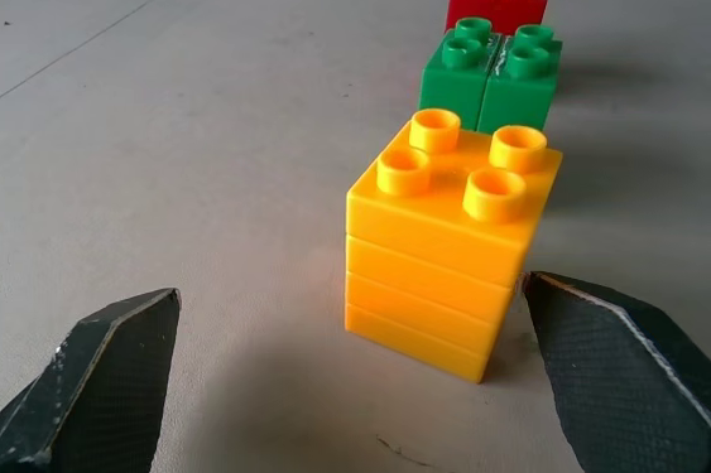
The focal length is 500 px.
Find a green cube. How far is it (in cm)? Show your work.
Location: (455, 73)
Opposite edges: (430, 61), (487, 77)
Apparent span = sqrt((487 - 430)**2 + (77 - 61)**2) = 59 px
Actual span ~ 1.7 cm
Distance from the camera = focal length * actual span / apparent span = 500 * 1.7 / 59 = 14.4 cm
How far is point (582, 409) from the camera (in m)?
0.079
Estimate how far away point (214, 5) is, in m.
0.290
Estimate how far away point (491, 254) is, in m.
0.086
